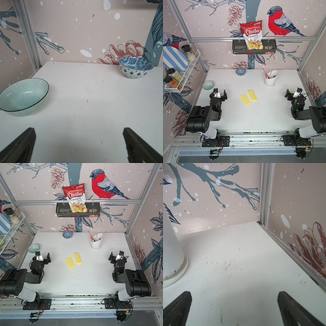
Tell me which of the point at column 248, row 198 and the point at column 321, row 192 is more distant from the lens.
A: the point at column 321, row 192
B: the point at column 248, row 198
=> B
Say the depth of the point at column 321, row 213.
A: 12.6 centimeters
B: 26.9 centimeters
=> B
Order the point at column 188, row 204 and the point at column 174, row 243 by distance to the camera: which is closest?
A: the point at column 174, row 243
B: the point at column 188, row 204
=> A
